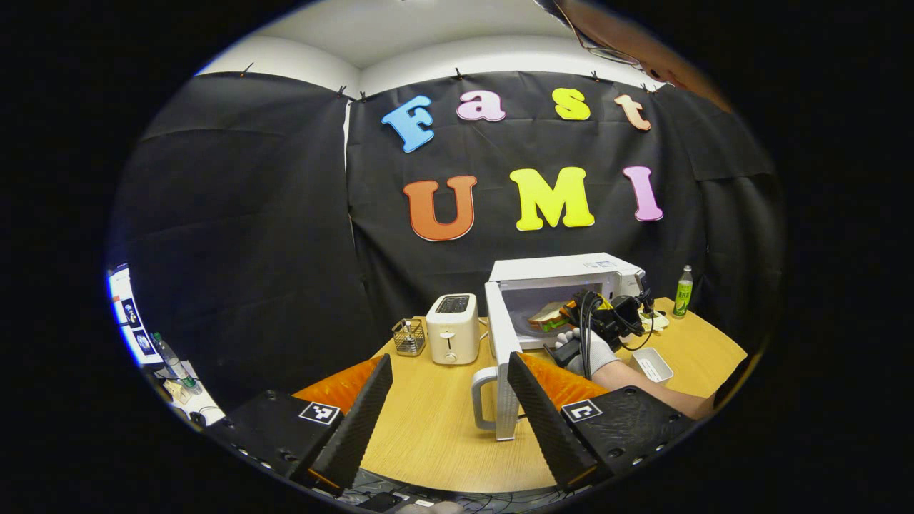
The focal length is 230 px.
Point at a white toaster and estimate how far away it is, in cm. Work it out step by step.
Location: (452, 318)
Endpoints: (426, 330), (478, 328)
Span in the image = √((478 - 426)² + (330 - 328)²) = 52 px
Real span ≈ 12.5 cm
Distance from the camera = focal length · real span / span in the image = 230 · 12.5 / 52 = 55.3 cm
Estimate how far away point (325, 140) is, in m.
0.724
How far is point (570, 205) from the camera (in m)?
0.816
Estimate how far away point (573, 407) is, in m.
0.066
